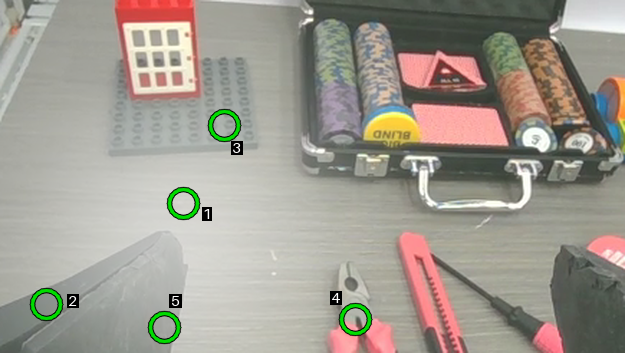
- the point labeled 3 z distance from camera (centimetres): 58.6
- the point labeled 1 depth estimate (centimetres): 52.9
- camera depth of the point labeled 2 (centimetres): 10.2
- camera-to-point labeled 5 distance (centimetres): 13.8
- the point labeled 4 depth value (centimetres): 44.6
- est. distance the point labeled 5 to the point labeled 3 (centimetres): 45.7
